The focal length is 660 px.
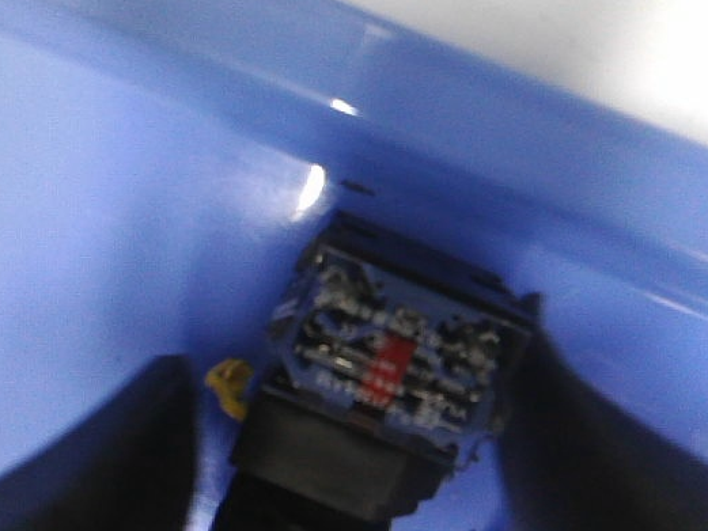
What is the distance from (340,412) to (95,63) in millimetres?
74

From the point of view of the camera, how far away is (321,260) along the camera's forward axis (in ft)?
0.310

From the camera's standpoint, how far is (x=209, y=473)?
0.450ft

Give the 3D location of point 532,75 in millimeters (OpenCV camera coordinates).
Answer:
(31, -33, 116)

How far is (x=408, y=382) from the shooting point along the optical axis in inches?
3.84

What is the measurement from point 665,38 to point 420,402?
0.076m

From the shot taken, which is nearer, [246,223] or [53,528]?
[53,528]

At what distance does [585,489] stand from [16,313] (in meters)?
0.107

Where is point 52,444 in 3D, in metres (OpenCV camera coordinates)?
(-0.039, 0.023, 0.087)

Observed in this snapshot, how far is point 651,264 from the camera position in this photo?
0.117 metres

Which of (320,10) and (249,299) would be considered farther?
(249,299)

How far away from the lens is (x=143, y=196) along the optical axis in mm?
124

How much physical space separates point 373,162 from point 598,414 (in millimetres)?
53

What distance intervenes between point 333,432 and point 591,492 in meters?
0.036

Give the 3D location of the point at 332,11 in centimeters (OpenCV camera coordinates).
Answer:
(-0.4, -4.2, 10.8)

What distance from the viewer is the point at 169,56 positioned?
0.108 meters

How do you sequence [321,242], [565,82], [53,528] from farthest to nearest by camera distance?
[565,82]
[321,242]
[53,528]

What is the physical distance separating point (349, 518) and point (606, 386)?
5.6 cm

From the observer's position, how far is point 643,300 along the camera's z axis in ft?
0.402

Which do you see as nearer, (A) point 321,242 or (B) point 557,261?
(A) point 321,242

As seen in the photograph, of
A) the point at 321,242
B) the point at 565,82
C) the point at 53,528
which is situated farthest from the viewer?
the point at 565,82

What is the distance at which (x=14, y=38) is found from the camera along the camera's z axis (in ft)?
0.387

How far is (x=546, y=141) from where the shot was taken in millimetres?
113
